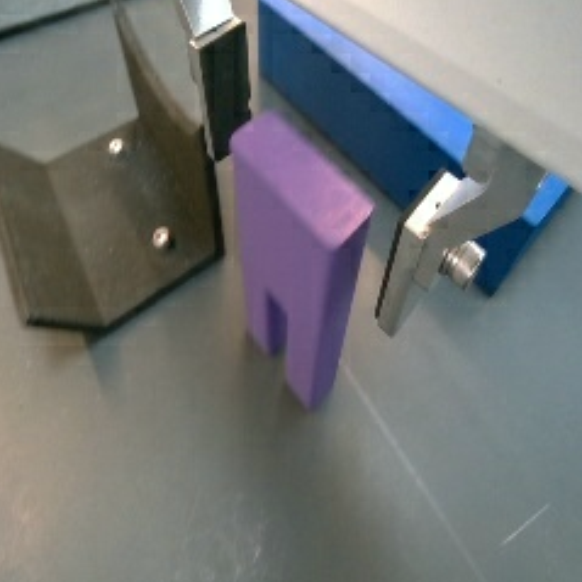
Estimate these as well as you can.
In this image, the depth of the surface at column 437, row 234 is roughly 4.1 in.
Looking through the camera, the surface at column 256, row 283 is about 6.8 in away.
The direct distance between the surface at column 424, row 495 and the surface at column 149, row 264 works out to 6.9 in.
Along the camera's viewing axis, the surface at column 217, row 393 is 7.8 in out.
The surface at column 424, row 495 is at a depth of 7.1 in.
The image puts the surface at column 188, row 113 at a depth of 11.7 in.
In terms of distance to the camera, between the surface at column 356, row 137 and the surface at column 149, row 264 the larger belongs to the surface at column 356, row 137.
